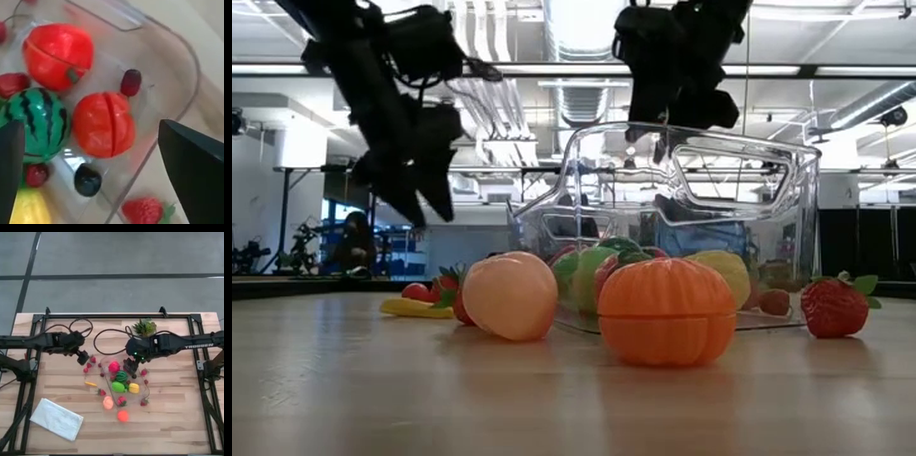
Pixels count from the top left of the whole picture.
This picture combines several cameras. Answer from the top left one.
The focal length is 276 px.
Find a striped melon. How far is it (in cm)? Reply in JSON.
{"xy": [36, 121], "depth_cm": 20.8}
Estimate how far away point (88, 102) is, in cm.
21.8
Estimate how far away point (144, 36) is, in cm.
26.7
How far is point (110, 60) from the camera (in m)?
0.268
